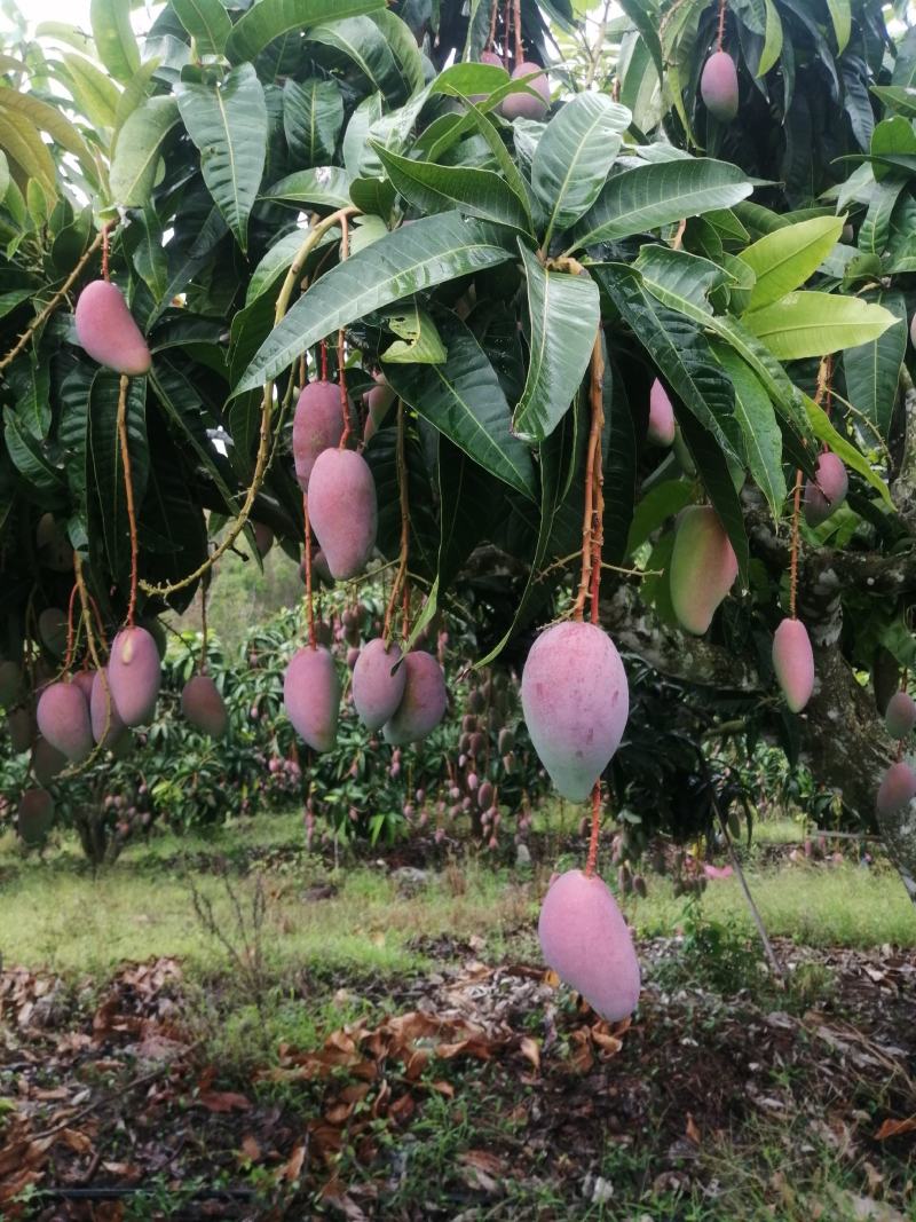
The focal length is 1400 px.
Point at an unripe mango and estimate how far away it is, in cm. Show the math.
Location: (574, 704)
Edges: (573, 621), (577, 801)
Size in pixels = √((577 - 573)² + (801 - 621)²) = 180 px
Physical size ≈ 11.5 cm
Depth = focal length × physical size / size in pixels = 1400 × 11.5 / 180 = 89.4 cm
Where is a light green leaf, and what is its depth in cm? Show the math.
Location: (378, 284)
Edges: (236, 386), (492, 225)
Size in pixels = √((492 - 236)² + (386 - 225)²) = 302 px
Physical size ≈ 19.5 cm
Depth = focal length × physical size / size in pixels = 1400 × 19.5 / 302 = 90.4 cm
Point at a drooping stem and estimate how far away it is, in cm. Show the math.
Location: (266, 417)
Edges: (166, 597), (342, 207)
Size in pixels = √((342 - 166)² + (597 - 207)²) = 428 px
Physical size ≈ 30.8 cm
Depth = focal length × physical size / size in pixels = 1400 × 30.8 / 428 = 100.7 cm
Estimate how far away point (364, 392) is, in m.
1.256
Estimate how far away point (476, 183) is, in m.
0.930
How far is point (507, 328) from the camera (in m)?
1.106
